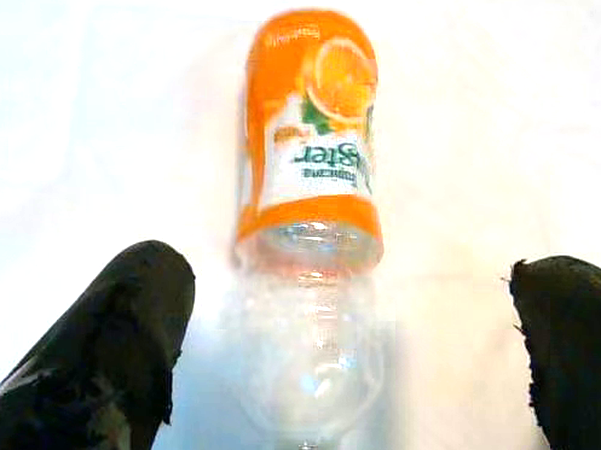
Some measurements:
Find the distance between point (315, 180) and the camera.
17.2 cm.
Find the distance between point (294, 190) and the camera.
17.1 cm.
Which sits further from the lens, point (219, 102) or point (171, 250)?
Point (219, 102).
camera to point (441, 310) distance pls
21.5 cm.
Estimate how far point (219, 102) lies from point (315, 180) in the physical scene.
8.7 cm.
